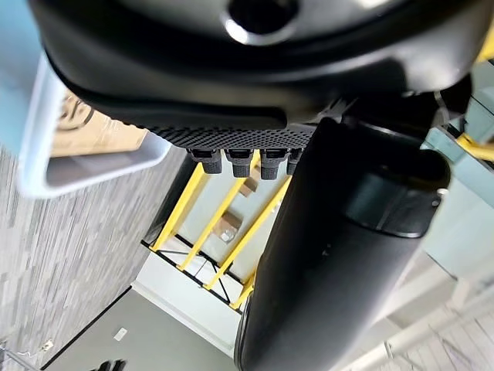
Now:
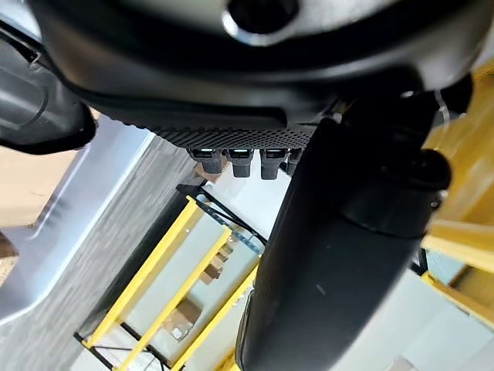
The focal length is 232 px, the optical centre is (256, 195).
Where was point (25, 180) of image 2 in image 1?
hidden
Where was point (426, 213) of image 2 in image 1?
on the gripper
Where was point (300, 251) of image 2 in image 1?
on the gripper
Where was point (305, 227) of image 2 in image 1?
on the gripper
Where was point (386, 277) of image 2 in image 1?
on the gripper
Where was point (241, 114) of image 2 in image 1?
on the gripper
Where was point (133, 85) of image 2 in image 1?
on the gripper
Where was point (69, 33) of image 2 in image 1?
on the gripper
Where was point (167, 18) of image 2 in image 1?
on the gripper
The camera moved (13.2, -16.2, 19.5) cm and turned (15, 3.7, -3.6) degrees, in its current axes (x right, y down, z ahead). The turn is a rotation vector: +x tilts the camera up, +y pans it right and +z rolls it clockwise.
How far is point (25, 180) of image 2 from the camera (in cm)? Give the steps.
In image 1: hidden, so can't triangulate
Depth by eye ~ 37.1 cm
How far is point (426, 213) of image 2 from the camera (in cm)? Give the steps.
In image 1: it moves with the camera, so can't triangulate
Depth by eye ~ 4.9 cm
